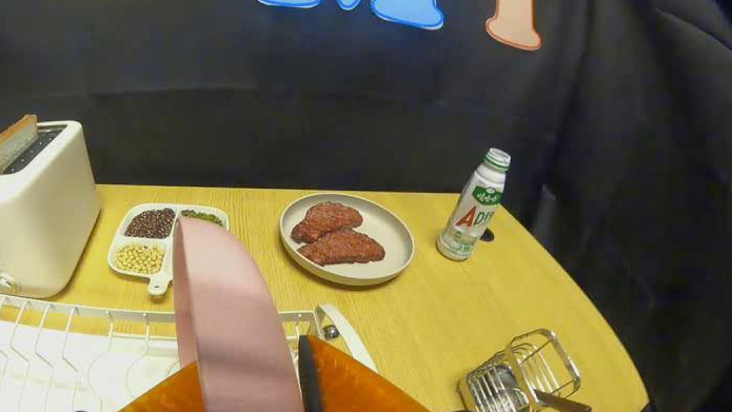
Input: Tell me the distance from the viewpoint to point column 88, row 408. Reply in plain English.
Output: Depth: 179 millimeters.
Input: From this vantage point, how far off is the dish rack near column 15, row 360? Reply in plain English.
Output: That's 172 millimeters.
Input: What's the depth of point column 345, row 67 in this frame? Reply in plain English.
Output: Roughly 604 millimeters.
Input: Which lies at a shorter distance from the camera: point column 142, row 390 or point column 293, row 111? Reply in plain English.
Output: I'd say point column 142, row 390.
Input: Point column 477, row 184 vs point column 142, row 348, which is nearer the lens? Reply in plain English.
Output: I'd say point column 142, row 348.
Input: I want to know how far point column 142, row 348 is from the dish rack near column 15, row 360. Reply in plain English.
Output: Just about 154 millimeters.
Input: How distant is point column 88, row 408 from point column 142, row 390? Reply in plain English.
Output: Around 60 millimeters, point to point.
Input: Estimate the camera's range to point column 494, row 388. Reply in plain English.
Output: It's roughly 300 millimeters from the lens.
